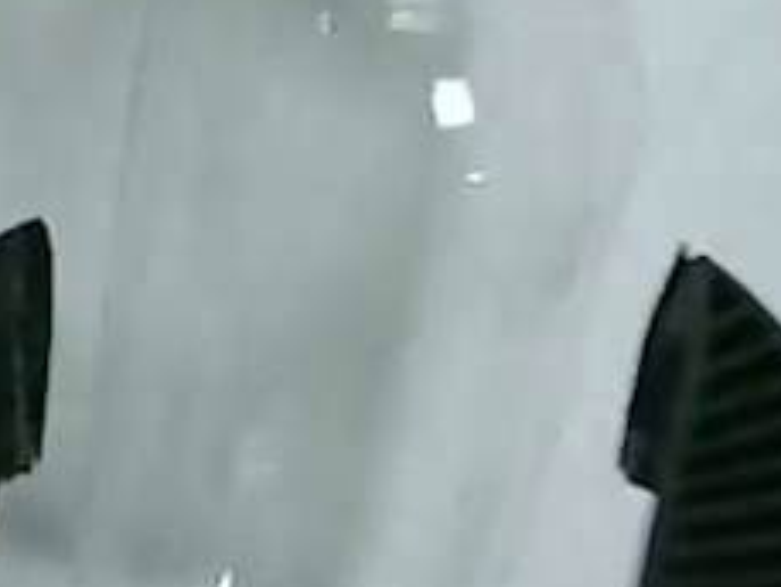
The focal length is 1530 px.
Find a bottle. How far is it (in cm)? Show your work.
Position in the image: (387, 87)
Opposite edges: (109, 262), (561, 331)
Apparent size = sqrt((561 - 109)**2 + (331 - 262)**2) = 457 px
Physical size ~ 4.9 cm
Distance from the camera = focal length * physical size / apparent size = 1530 * 4.9 / 457 = 16.4 cm
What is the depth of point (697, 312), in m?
0.122
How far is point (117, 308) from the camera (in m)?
0.167
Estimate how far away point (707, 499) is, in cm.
10.1
